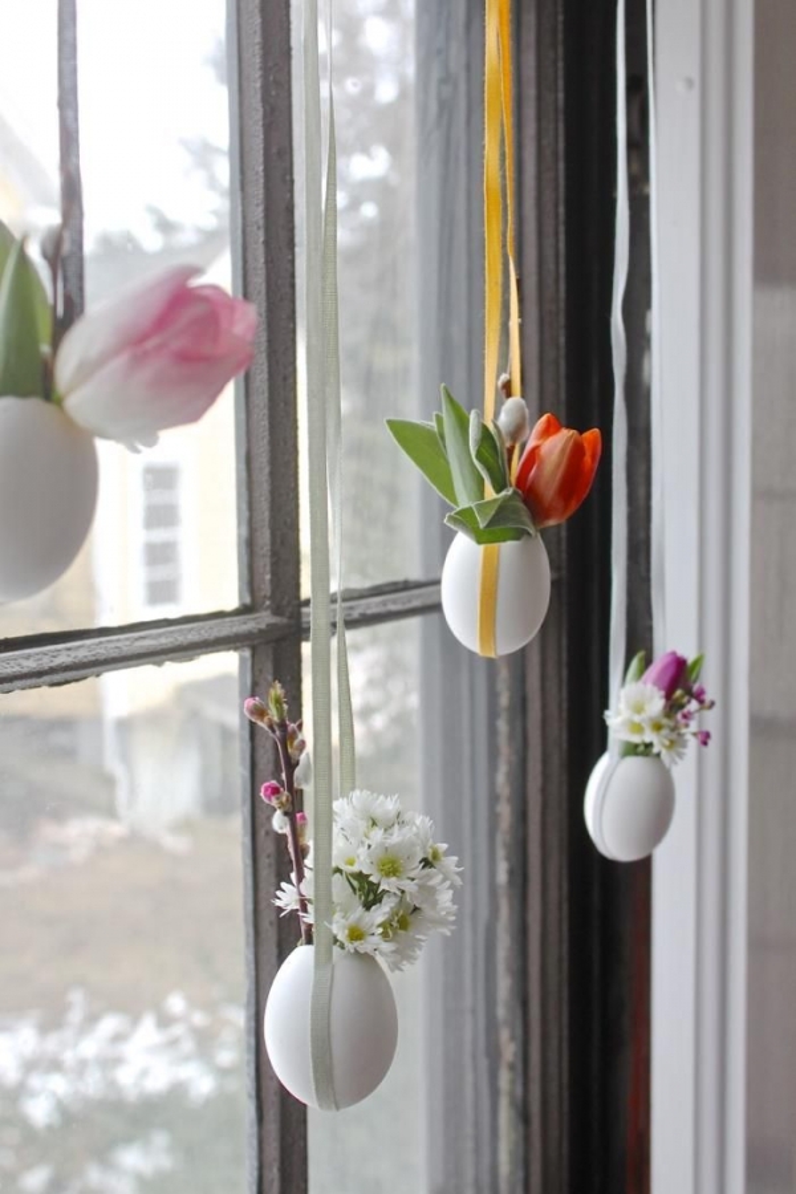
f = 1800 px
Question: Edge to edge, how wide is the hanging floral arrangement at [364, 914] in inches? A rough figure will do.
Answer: 2 inches.

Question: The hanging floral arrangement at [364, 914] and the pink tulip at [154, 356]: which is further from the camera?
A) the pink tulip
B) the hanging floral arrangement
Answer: B) the hanging floral arrangement

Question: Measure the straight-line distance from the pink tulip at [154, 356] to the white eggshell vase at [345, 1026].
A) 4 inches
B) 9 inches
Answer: B) 9 inches

